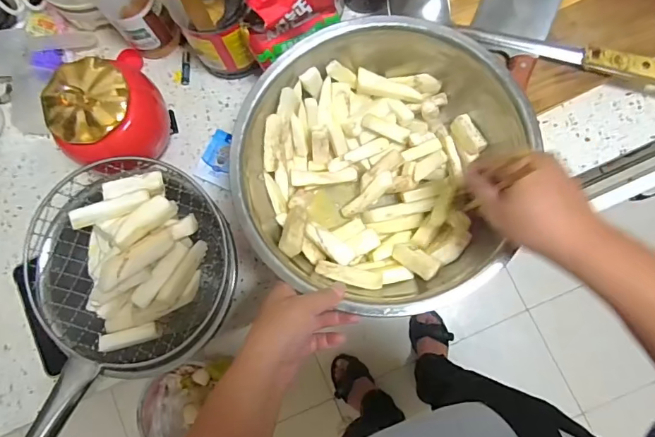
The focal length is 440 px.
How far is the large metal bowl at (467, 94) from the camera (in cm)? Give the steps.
Edges: (230, 149), (541, 149)
True size ≈ 33.7 cm
Apparent size = 541 − 230 = 311 px
Distance = focal length × true size / apparent size = 440 × 33.7 / 311 = 47.7 cm
